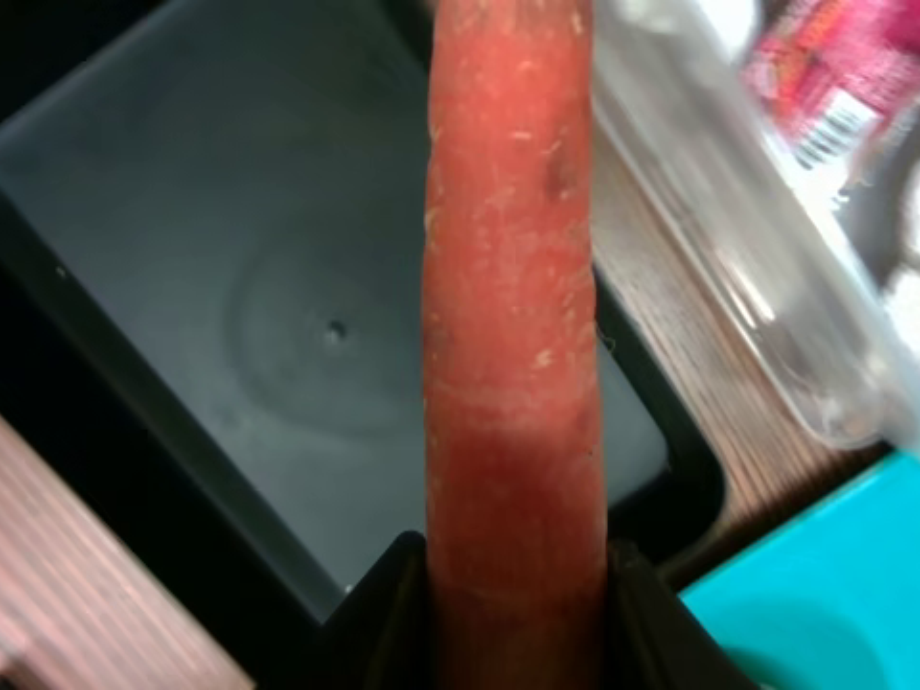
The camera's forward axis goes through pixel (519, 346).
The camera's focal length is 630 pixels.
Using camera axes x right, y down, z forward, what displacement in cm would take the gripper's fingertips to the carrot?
0.0, -4.1, -1.9
